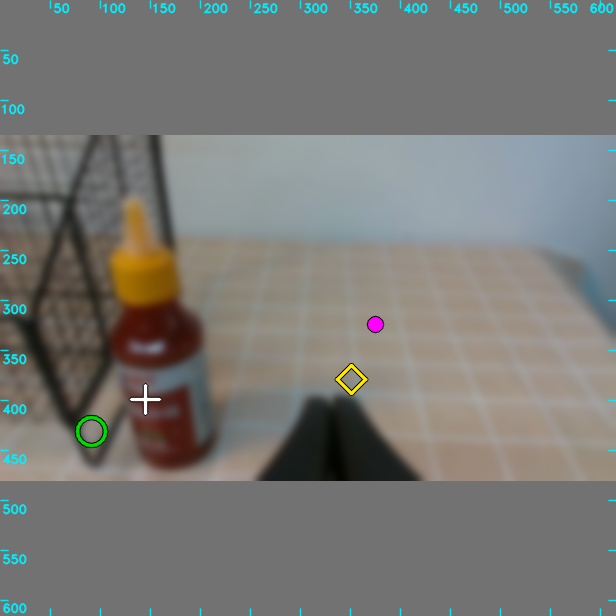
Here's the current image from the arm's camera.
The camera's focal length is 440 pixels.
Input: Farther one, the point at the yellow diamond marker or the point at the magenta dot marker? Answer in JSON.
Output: {"result": "point at the magenta dot marker"}
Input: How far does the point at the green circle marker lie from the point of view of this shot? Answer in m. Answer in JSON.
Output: {"result_m": 0.326}
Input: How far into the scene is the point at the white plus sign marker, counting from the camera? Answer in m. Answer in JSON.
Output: {"result_m": 0.258}
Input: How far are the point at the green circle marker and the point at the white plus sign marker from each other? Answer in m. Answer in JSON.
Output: {"result_m": 0.101}
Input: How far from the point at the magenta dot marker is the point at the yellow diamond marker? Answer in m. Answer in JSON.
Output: {"result_m": 0.087}
